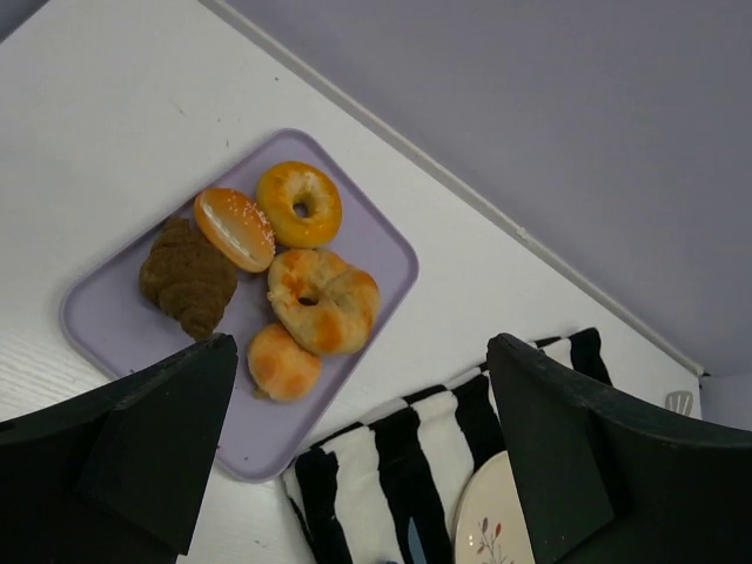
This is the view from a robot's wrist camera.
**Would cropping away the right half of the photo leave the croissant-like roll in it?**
Yes.

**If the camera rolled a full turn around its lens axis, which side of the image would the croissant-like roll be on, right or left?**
Left.

